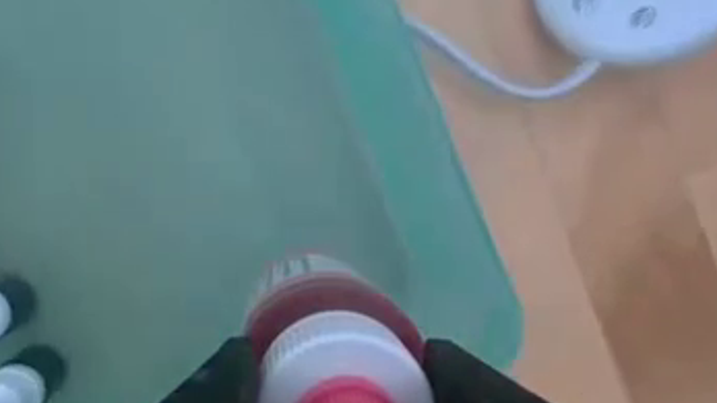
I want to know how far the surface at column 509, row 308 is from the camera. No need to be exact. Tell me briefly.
Looks like 25 centimetres.

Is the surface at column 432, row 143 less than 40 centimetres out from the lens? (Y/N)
Y

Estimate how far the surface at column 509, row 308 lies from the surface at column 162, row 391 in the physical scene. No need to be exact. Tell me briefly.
I get 13 centimetres.

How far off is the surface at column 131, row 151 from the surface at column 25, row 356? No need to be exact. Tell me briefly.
My estimate is 8 centimetres.

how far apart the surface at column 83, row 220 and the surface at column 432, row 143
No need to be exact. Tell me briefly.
approx 12 centimetres

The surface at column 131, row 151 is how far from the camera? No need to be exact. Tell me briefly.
About 22 centimetres from the camera.

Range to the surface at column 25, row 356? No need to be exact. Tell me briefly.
21 centimetres or so.

